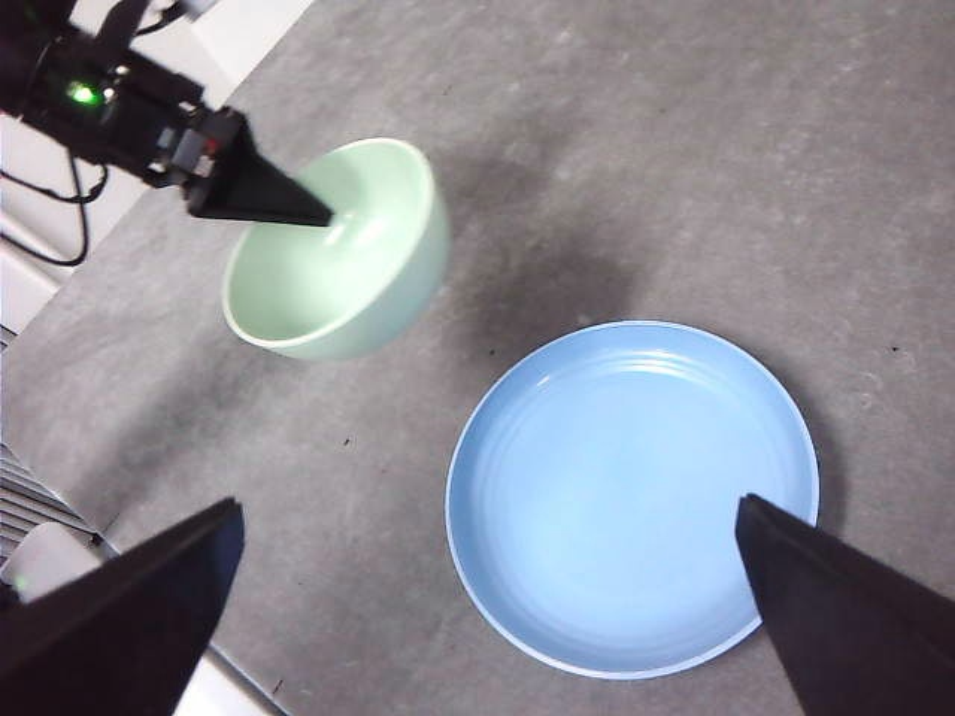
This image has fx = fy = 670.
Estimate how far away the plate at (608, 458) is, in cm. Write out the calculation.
Physical span ~ 19.6 cm
Edge pixels: (539, 658), (715, 336)
Span in pixels = sqrt((715 - 539)**2 + (658 - 336)**2) = 367 px
Depth = focal length * physical span / span in pixels = 670 * 19.6 / 367 = 35.8 cm
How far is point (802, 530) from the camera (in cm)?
10.5
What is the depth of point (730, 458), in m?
0.363
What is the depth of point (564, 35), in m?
0.630
